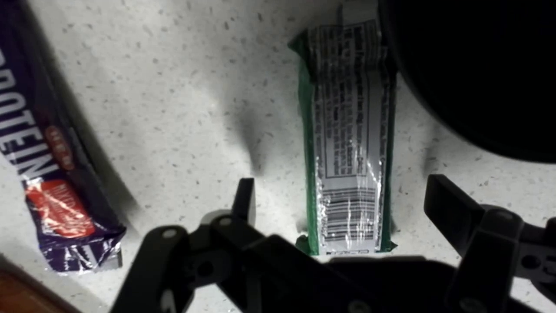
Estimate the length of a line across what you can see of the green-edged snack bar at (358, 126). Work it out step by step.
Real size ≈ 3.9 cm
Opposite edges: (304, 132), (394, 123)
Apparent size = sqrt((394 - 304)^2 + (132 - 123)^2) = 90 px
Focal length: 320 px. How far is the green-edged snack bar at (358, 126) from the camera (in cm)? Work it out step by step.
Depth = focal length * real size / apparent size = 320 * 3.9 / 90 = 13.9 cm
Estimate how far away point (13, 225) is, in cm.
19.5
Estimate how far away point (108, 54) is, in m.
0.150
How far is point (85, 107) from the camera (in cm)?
16.1
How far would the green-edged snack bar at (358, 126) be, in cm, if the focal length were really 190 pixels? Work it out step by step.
Depth = focal length * real size / apparent size = 190 * 3.9 / 90 = 8.2 cm
